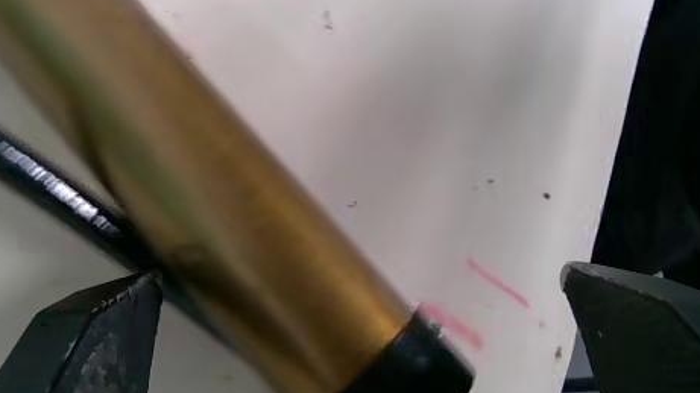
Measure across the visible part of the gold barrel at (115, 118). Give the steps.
Physical span ≈ 2.1 cm
Opposite edges: (79, 150), (184, 59)
Span in pixels = √((184 − 79)² + (150 − 59)²) = 139 px
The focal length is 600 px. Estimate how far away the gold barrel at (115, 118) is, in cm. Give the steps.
Depth = focal length × physical span ÷ span in pixels = 600 × 2.1 ÷ 139 = 9.1 cm
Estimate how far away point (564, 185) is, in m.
0.190
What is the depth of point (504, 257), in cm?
16.6
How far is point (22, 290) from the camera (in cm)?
10.4
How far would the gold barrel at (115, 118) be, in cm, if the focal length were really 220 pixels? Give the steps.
Depth = focal length × physical span ÷ span in pixels = 220 × 2.1 ÷ 139 = 3.3 cm
